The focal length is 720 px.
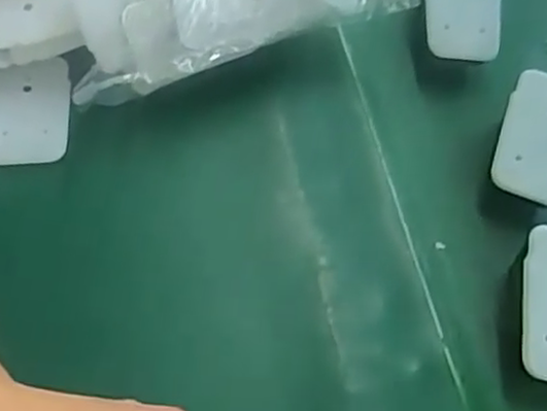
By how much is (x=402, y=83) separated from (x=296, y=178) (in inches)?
3.76

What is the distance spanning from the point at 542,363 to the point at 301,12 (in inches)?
8.07

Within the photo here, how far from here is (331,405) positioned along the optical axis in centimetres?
32.7

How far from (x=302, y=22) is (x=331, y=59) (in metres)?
0.026

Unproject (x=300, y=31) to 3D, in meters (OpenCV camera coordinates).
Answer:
(0.014, -0.093, 0.387)

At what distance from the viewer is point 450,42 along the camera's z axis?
412mm

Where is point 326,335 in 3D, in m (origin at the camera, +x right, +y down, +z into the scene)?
(0.024, 0.060, 0.342)

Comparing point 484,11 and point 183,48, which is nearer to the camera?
point 183,48

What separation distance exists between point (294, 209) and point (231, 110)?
0.067 meters

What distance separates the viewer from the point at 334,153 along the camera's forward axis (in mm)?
387

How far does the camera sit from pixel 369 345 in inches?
13.50

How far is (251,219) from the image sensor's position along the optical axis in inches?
14.40

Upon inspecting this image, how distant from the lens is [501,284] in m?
0.378

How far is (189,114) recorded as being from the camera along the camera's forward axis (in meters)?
0.387

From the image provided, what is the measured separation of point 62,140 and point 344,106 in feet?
0.501

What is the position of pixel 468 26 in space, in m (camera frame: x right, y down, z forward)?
(0.109, -0.101, 0.412)

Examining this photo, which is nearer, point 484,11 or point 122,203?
point 122,203

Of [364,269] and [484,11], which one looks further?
[484,11]

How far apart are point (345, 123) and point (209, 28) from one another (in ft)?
0.295

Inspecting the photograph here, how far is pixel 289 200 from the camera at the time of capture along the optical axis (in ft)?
1.225

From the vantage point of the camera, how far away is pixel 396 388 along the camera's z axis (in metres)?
0.335
